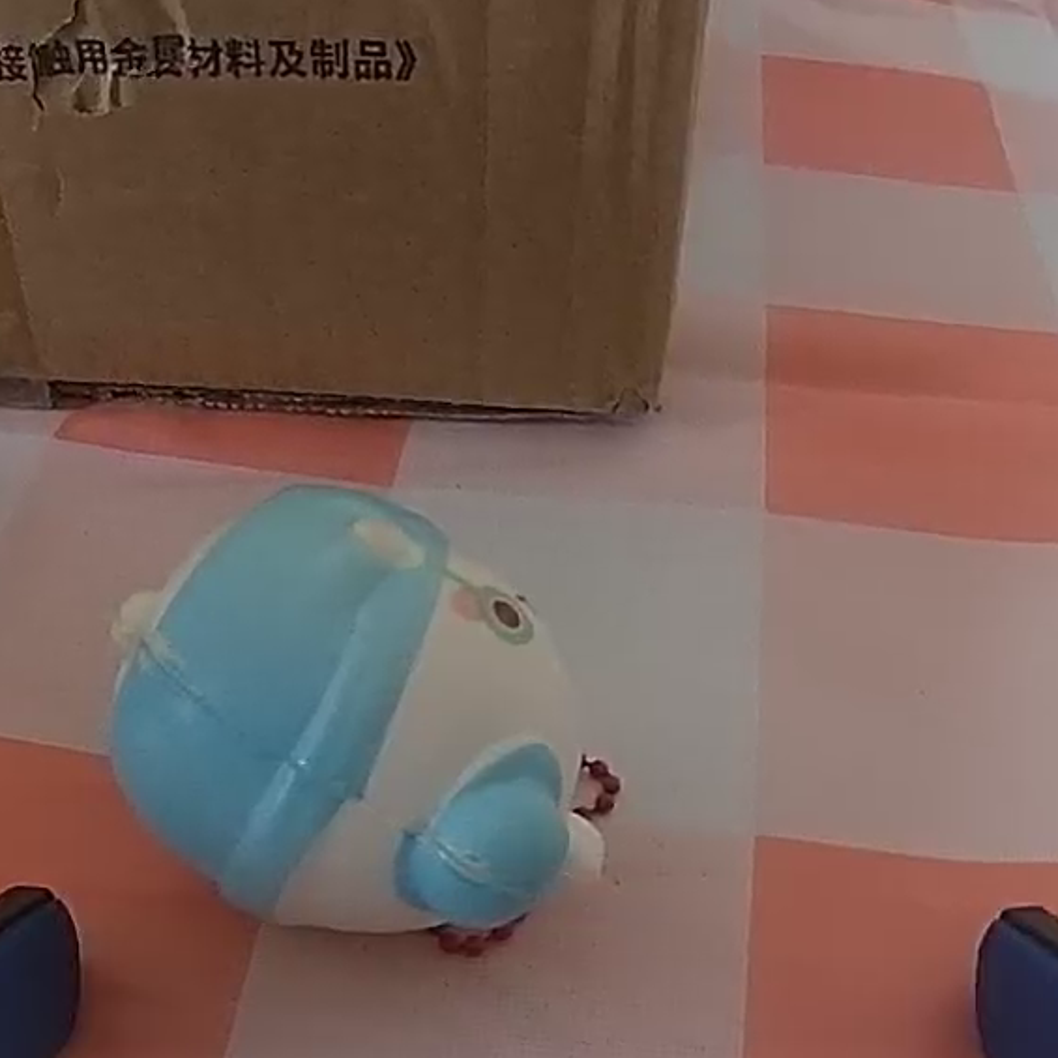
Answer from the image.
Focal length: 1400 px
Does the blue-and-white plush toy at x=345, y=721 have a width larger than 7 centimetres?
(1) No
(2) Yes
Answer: 1
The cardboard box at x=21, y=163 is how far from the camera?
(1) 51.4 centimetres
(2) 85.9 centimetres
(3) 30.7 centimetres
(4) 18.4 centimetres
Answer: 4
